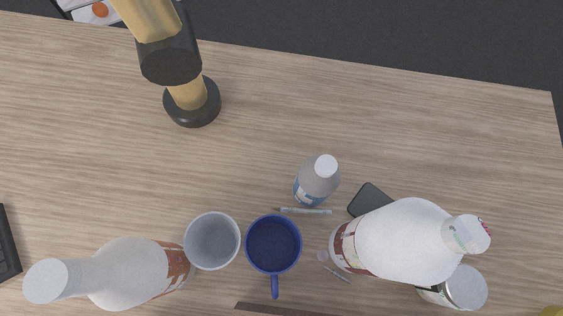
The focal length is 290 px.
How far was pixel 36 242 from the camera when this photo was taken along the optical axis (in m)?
0.485

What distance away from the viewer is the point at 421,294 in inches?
18.79

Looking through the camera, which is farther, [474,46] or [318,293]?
[474,46]

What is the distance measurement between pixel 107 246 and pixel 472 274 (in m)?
0.482

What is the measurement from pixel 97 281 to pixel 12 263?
14.27 inches

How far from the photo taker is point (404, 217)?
27.5cm

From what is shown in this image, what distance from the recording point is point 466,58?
1.573 meters

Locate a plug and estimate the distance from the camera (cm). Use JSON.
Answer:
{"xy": [338, 275], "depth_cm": 48.9}

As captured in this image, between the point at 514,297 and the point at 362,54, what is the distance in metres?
1.315

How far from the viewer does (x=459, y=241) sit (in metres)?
0.217

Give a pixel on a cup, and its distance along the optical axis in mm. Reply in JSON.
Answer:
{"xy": [212, 241], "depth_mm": 498}

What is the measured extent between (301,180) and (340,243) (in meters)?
0.113

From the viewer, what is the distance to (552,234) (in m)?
0.541

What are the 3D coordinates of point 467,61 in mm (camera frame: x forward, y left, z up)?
(1567, -1022, 529)

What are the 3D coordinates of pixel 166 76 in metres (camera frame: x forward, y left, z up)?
(0.417, 0.167, 0.119)

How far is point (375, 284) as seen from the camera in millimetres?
494

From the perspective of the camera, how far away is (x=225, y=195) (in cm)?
53.0

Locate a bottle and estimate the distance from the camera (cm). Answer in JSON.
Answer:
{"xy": [408, 242], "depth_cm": 26.1}

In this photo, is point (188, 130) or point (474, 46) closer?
point (188, 130)

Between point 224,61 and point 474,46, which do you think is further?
point 474,46
